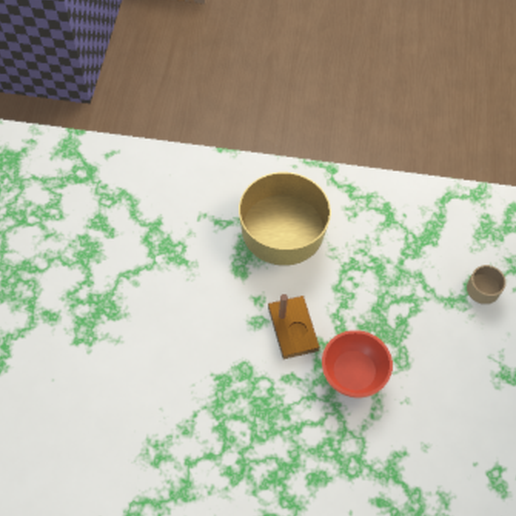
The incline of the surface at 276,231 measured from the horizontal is 0 deg.
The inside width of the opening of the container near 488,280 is 3.8 centimeters.
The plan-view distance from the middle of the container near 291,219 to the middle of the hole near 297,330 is 14.7 centimeters.
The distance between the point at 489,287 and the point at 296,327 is 24.9 centimeters.
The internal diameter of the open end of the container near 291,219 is 11.0 centimeters.
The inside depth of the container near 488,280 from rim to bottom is 1.9 centimeters.
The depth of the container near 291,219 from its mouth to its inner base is 4.2 centimeters.
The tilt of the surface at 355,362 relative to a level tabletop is 0 deg.
